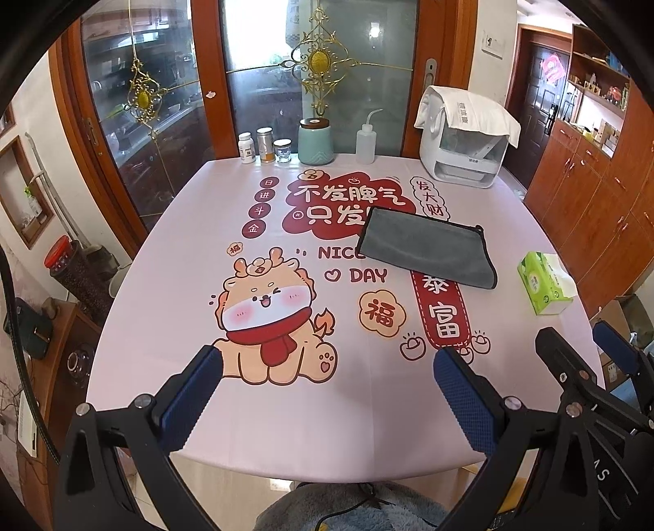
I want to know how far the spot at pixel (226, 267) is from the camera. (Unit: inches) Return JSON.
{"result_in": 19}

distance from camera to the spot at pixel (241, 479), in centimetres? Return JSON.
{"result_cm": 72}

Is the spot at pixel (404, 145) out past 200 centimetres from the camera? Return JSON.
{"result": false}

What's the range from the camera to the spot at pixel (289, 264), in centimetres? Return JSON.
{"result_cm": 48}

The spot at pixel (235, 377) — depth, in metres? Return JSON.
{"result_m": 0.34}

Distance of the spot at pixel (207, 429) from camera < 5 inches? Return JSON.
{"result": false}

